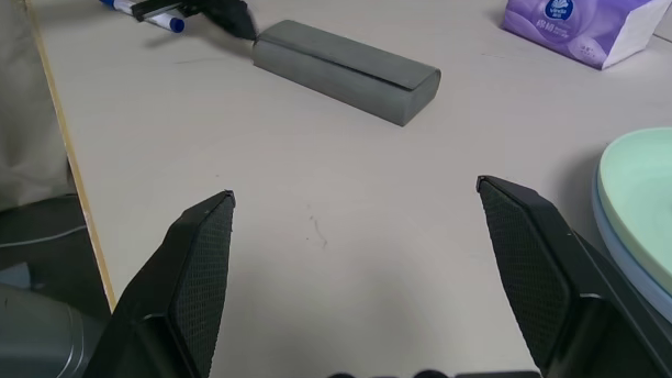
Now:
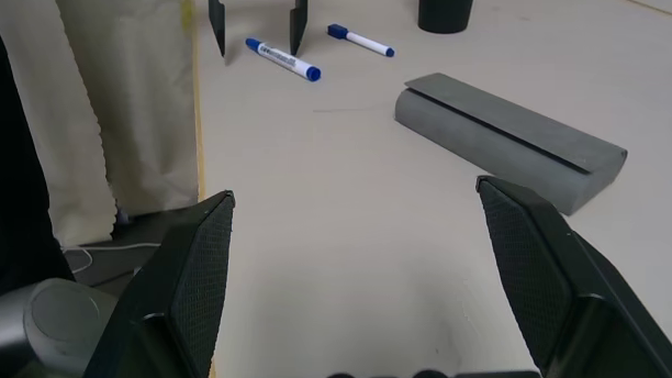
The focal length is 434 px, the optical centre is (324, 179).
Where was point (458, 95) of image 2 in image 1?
[306, 37]
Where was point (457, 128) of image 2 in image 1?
[307, 65]
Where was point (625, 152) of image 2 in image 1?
[438, 70]
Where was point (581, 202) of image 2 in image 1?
[410, 116]
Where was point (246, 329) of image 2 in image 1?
[136, 252]
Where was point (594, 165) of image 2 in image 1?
[415, 83]
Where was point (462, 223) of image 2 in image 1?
[319, 142]
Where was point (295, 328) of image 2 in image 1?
hidden
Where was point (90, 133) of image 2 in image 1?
out of view
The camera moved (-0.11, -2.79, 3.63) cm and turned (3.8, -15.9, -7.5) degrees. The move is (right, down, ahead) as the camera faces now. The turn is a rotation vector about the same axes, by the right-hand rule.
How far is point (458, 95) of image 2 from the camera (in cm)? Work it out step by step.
In image 1: (306, 37)
Lens distortion: small
With the camera's turn undone = (306, 37) rotated by (-3.8, 15.9, 7.5) degrees = (445, 71)
Disparity in y = 71 − 95 = -24 px
Pixels from centre = 71 − 179 = -108 px
Depth = (focal length × move down − pixels from centre × move ahead) / disparity = (434 × (-2.79) − (-108) × 3.63) / (-24) = (-1210.86 − (-392.04)) / (-24) = -818.82 / (-24) = 34.1 cm
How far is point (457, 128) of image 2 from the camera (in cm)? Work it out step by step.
In image 1: (307, 65)
Lens distortion: small
With the camera's turn undone = (307, 65) rotated by (-3.8, 15.9, 7.5) degrees = (442, 99)
Disparity in y = 99 − 128 = -29 px
Pixels from centre = 99 − 179 = -80 px
Depth = (focal length × move down − pixels from centre × move ahead) / disparity = (434 × (-2.79) − (-80) × 3.63) / (-29) = (-1210.86 − (-290.4)) / (-29) = -920.46 / (-29) = 31.7 cm
